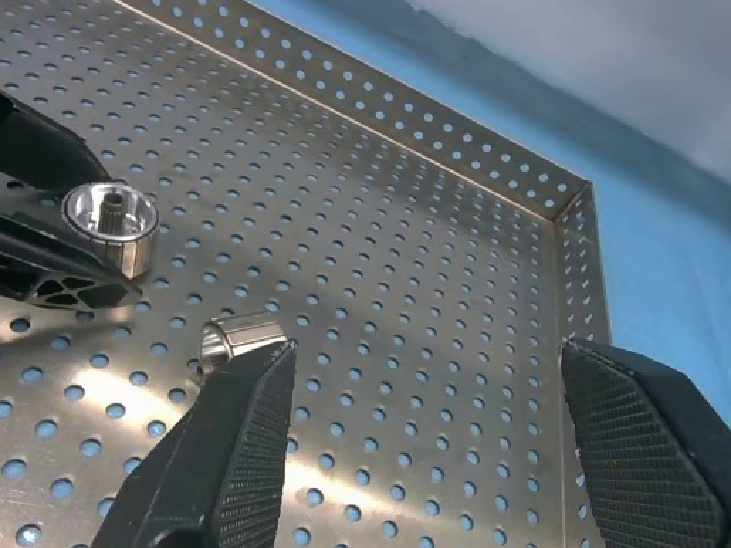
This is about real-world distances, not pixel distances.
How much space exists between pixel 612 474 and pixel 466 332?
0.20 m

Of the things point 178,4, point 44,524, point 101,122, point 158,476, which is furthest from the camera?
point 178,4

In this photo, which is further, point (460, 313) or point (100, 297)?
point (460, 313)

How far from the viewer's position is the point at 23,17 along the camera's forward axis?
30.8 cm

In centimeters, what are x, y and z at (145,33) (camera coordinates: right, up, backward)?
(-13.5, 14.7, -34.7)

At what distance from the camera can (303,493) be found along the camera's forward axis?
19.5 cm

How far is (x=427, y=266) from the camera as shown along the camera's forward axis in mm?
309

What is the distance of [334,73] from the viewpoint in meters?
0.36

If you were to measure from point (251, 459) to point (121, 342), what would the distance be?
0.490 ft

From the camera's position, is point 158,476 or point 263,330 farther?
point 263,330

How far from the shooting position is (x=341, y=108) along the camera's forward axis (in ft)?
1.23

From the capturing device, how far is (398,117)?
1.220 ft

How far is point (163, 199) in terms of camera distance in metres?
0.26

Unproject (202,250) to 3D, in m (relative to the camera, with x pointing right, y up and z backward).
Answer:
(-0.072, 0.010, -0.250)

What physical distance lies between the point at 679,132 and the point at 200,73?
532 mm

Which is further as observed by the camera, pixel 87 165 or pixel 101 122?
pixel 101 122

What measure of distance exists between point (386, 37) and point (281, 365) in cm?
48.6

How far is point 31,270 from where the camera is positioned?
168 millimetres

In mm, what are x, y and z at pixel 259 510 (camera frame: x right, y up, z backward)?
(-15, -33, -76)

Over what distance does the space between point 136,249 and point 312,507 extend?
0.11 m

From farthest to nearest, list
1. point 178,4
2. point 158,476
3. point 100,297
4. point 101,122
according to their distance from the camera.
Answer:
point 178,4
point 101,122
point 100,297
point 158,476

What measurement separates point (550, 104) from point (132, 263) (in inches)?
19.11

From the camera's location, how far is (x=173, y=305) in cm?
22.4
